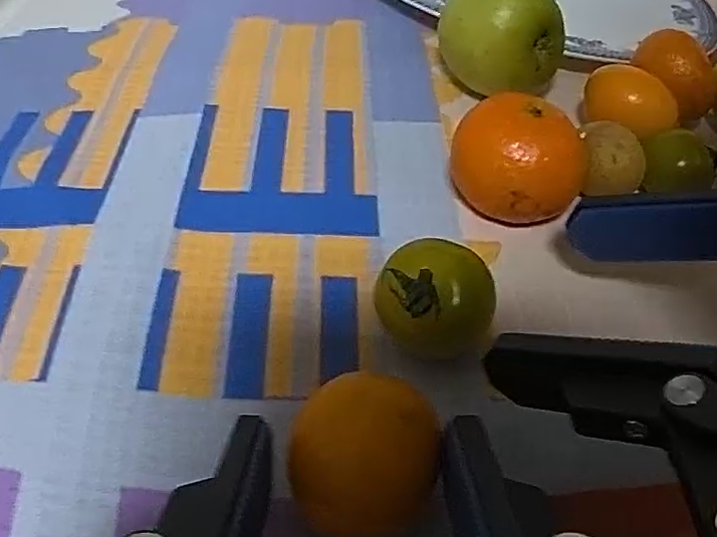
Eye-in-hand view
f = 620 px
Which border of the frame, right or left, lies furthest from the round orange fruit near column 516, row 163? Left.
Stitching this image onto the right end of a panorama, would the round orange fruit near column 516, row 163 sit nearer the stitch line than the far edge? No.
